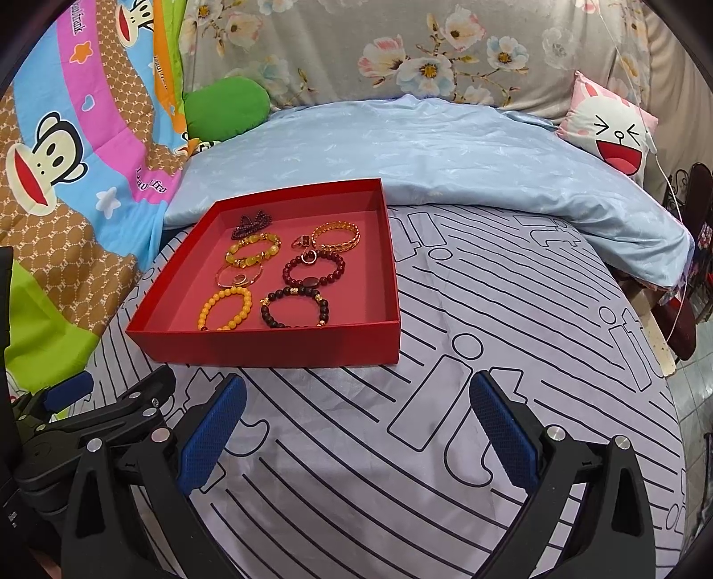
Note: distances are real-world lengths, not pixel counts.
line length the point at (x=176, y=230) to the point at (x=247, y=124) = 61.1 centimeters
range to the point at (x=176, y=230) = 42.2 centimeters
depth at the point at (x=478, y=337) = 21.0 centimeters
